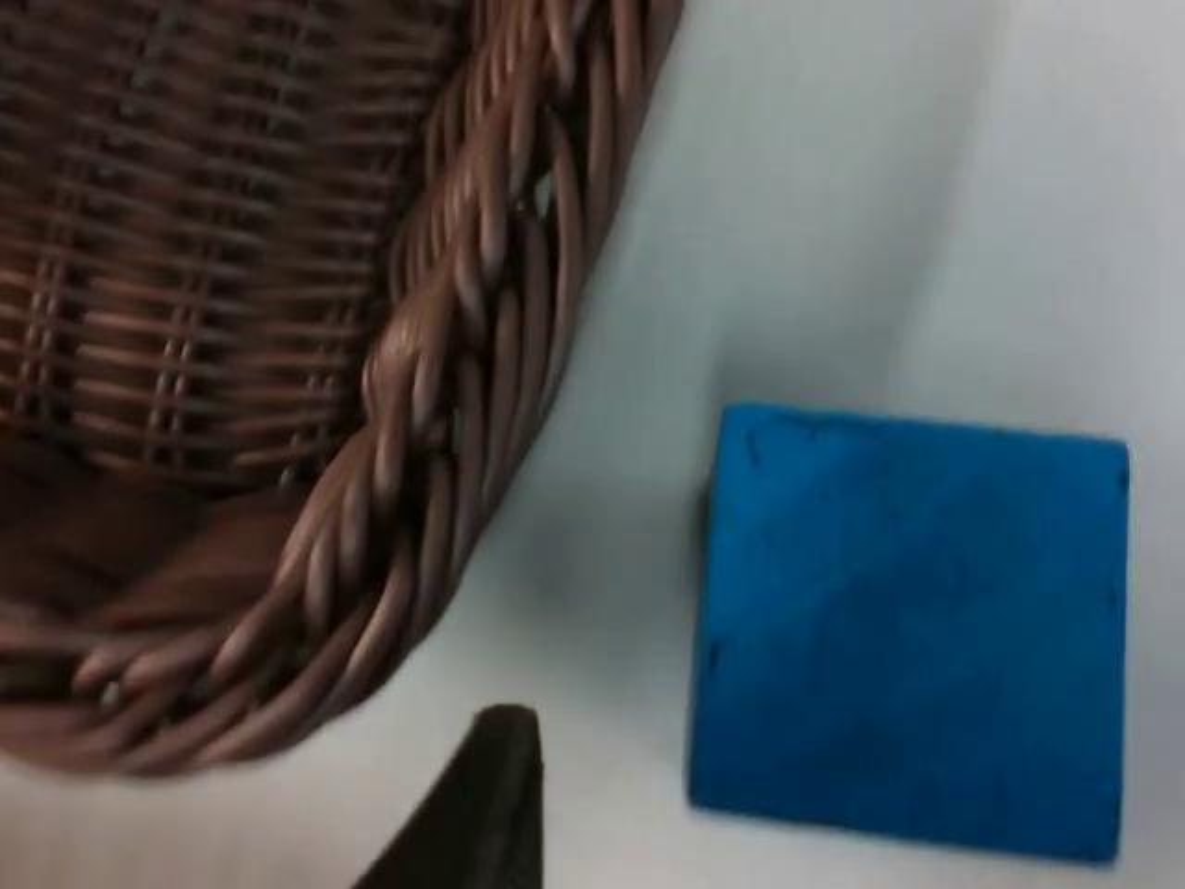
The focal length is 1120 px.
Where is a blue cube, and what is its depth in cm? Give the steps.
Pixel: (908, 630)
Endpoints: (698, 611), (1124, 654)
Size in the image = √((1124 − 698)² + (654 − 611)²) = 428 px
Real size ≈ 4.9 cm
Distance = focal length × real size / size in the image = 1120 × 4.9 / 428 = 12.8 cm
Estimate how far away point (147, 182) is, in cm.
18.7
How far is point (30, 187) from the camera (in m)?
0.19
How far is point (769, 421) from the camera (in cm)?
14.2
